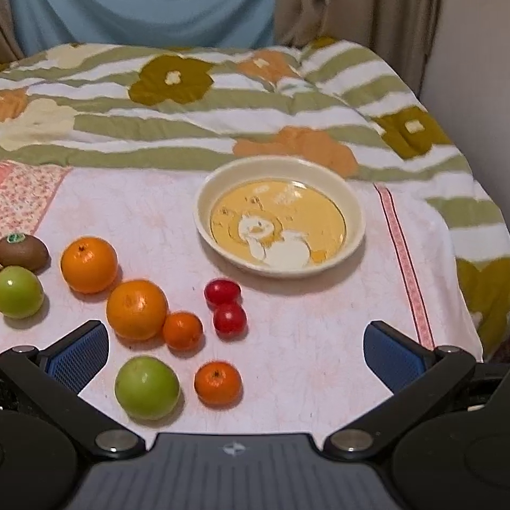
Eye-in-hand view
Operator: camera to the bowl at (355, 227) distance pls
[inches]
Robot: Around 17.7 in
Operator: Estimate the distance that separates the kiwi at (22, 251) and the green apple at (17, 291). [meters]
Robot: Around 0.064 m
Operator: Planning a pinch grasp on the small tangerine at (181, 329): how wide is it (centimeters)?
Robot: Around 3.6 cm
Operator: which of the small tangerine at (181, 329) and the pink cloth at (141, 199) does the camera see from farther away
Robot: The pink cloth
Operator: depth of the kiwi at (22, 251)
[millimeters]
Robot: Around 399 mm
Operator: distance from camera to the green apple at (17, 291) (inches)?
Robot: Around 13.8 in
